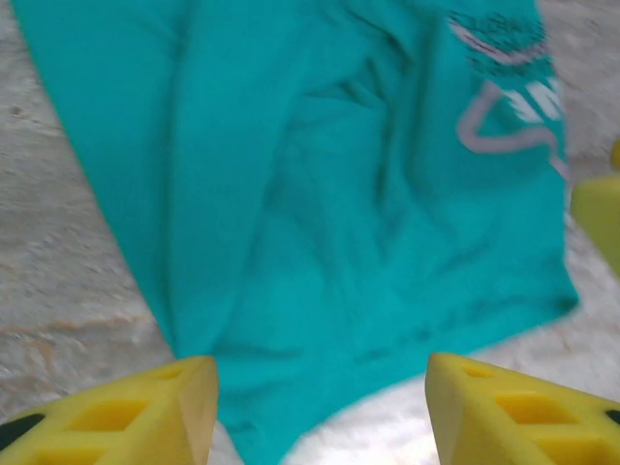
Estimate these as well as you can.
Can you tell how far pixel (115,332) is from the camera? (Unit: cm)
19.2 cm.
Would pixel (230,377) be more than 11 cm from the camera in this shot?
Yes.
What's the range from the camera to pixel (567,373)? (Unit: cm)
Roughly 26.1 cm from the viewpoint.
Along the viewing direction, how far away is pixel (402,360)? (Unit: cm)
Maybe 22.5 cm.
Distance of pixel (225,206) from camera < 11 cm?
No.
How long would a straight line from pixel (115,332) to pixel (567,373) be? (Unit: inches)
Estimated: 11.4 in.
